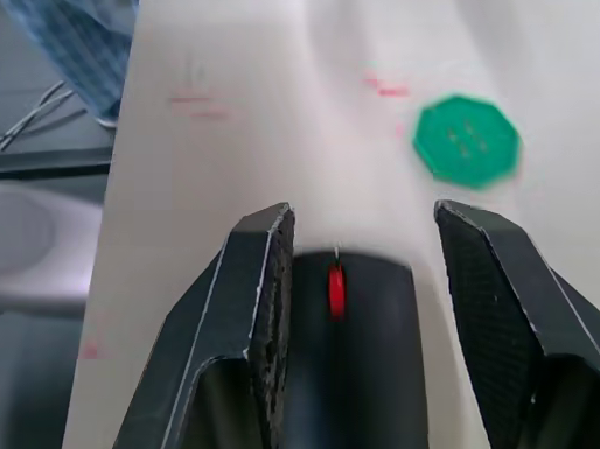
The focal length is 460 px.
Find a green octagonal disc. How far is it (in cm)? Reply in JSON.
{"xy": [467, 144], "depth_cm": 21.1}
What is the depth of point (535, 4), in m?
0.26
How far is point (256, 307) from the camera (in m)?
0.06
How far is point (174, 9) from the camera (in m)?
0.25
